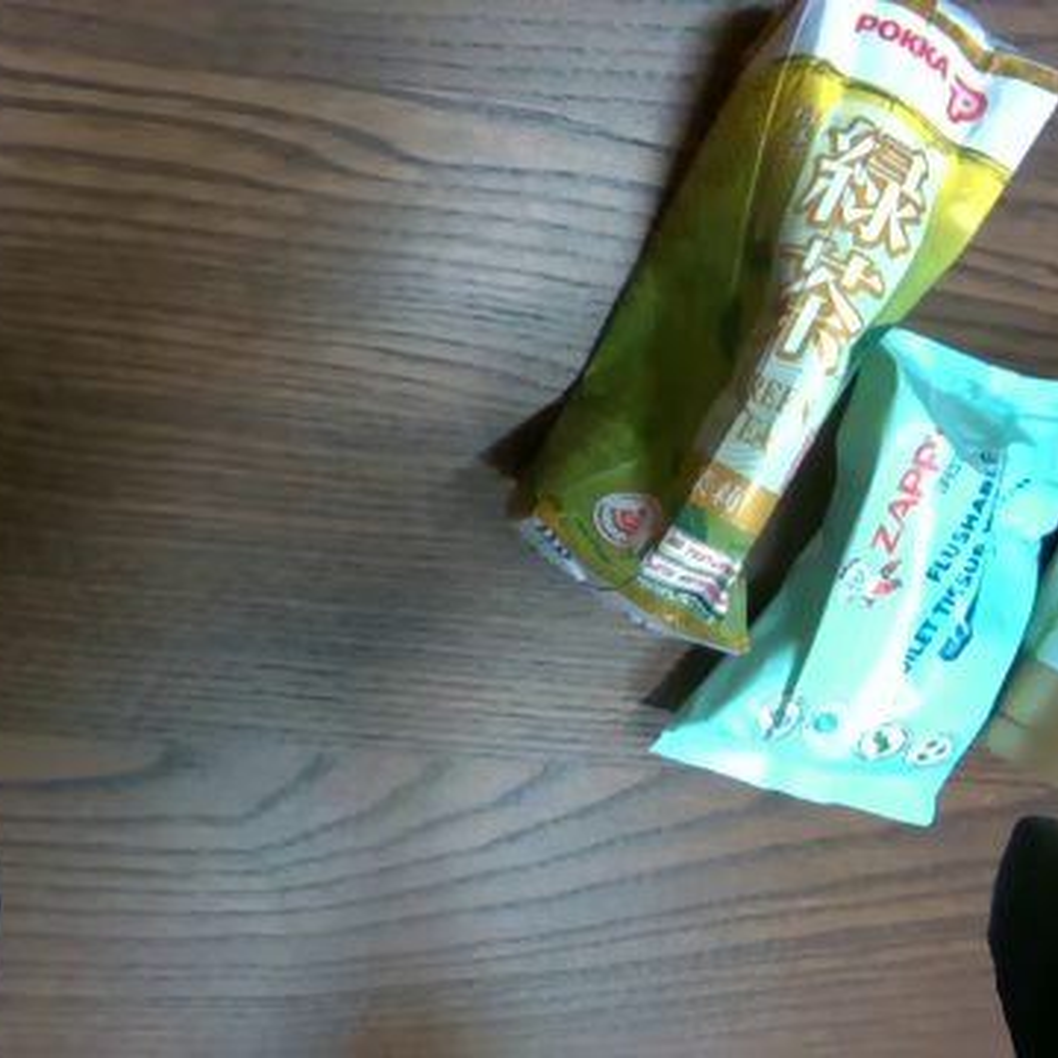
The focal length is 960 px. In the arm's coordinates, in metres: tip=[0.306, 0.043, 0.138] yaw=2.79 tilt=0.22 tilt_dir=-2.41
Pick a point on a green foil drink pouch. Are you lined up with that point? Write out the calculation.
Green foil drink pouch: pixel (889, 113)
Going straight down, the gripper lands at: (414, 512)
Offset right in the image ≈ 0.085 m
Offset up in the image ≈ 0.087 m
Image right, in the arm's axes = (cos(yaw), sin(yaw)) = (cos(2.79), sin(2.79)) = (-0.939, 0.344)
Image up, in the arm's axes = (-sin(yaw), cos(yaw)) = (-0.344, -0.939)
Move = offset right × image right + offset up × image up = 0.085 × (-0.939, 0.344) + 0.087 × (-0.344, -0.939) = (-0.110, -0.052) m
Target = tip + move = (0.306, 0.043) + (-0.110, -0.052) = (0.196, -0.009) m
Length of the move = √((-0.110)² + (-0.052)²) = 0.122 m
Lined up (within 0.02 m)? 0.122 ≥ 0.02, so no
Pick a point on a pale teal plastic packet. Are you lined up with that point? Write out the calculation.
Pale teal plastic packet: pixel (836, 718)
Going straight down, the gripper lands at: (414, 512)
Offset right in the image ≈ 0.101 m
Offset up in the image ≈ -0.046 m
Image right, in the arm's axes = (cos(yaw), sin(yaw)) = (cos(2.79), sin(2.79)) = (-0.939, 0.344)
Image up, in the arm's axes = (-sin(yaw), cos(yaw)) = (-0.344, -0.939)
Move = offset right × image right + offset up × image up = 0.101 × (-0.939, 0.344) + (-0.046) × (-0.344, -0.939) = (-0.079, 0.078) m
Target = tip + move = (0.306, 0.043) + (-0.079, 0.078) = (0.227, 0.121) m
Length of the move = √((-0.079)² + 0.078²) = 0.111 m
Lined up (within 0.02 m)? 0.111 ≥ 0.02, so no
